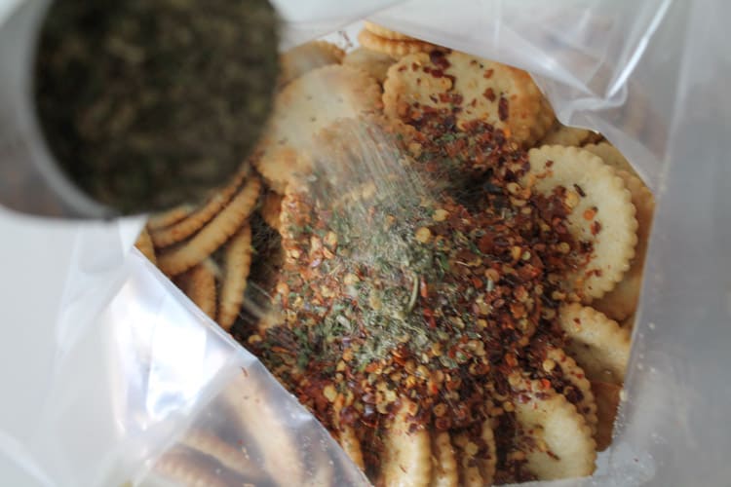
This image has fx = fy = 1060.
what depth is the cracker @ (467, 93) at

0.306 metres

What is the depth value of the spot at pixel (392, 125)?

0.292 metres

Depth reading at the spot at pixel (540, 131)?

0.307 metres

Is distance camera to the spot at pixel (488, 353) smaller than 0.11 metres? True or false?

False

